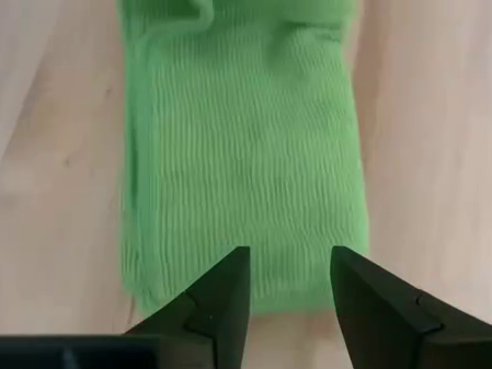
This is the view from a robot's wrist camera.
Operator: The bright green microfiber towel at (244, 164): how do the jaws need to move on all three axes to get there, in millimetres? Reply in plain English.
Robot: 17 millimeters to the left, 20 millimeters up and 38 millimeters forward to get there.
